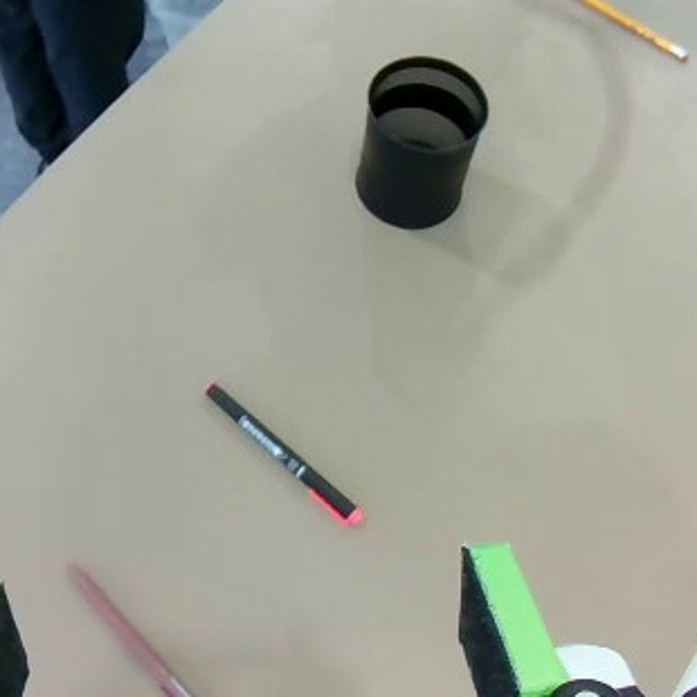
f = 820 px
To give the thin reddish-brown pen at column 145, row 655 more sideways clearance from the black pen at column 349, row 516, which way should the thin reddish-brown pen at column 145, row 655 be slid in the image, right or left? -> left
If the photo were rotated 180 degrees, would the thin reddish-brown pen at column 145, row 655 be to the left or right of the black pen at column 349, row 516? -> right
